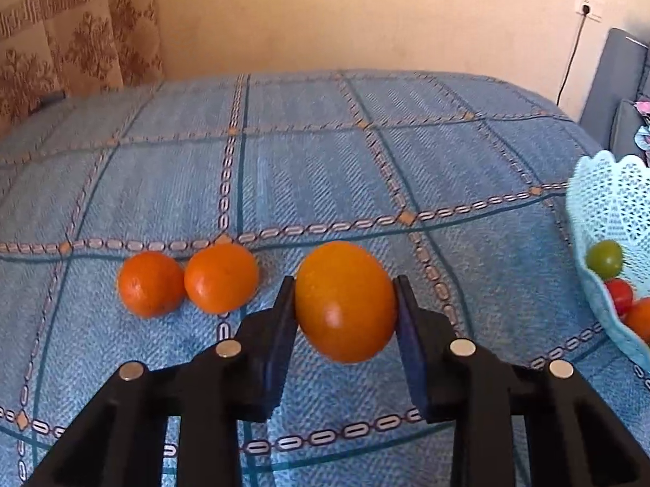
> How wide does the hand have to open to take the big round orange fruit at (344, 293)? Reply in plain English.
Around 1.3 inches, I'd say.
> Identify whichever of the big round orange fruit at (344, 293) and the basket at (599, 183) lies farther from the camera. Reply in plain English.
The basket is farther.
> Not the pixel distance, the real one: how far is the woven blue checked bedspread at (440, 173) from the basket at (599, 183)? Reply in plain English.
Close to 5.6 inches.
